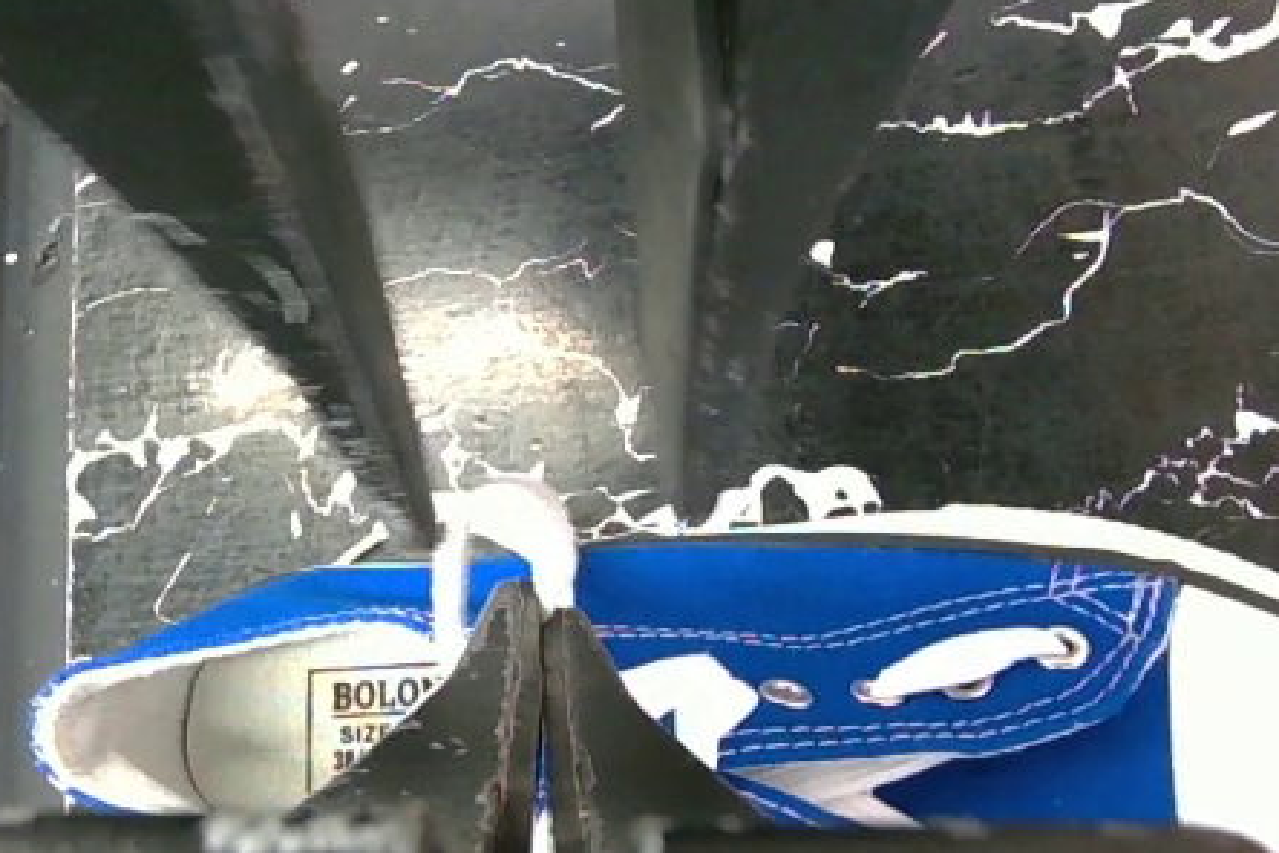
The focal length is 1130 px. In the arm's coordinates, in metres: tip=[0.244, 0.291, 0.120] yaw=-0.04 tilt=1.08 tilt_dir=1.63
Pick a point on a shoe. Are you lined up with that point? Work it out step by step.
Shoe: pixel (963, 661)
Going straight down, the gripper lands at: (640, 663)
Gap right in the picture ≈ 0.063 m
Gap up in the picture ≈ -0.002 m
Picture right, in the arm's axes = (cos(yaw), sin(yaw)) = (cos(-0.04), sin(-0.04)) = (0.999, -0.040)
Picture up, in the arm's axes = (-sin(yaw), cos(yaw)) = (0.040, 0.999)
Move = gap right × picture right + gap up × picture up = 0.063 × (0.999, -0.040) + (-0.002) × (0.040, 0.999) = (0.063, -0.005) m
New position = tip + move = (0.244, 0.291) + (0.063, -0.005) = (0.307, 0.286) m
Distance to move = √(0.063² + (-0.005)²) = 0.063 m
Lined up (within 0.02 m)? 0.063 ≥ 0.02, so no
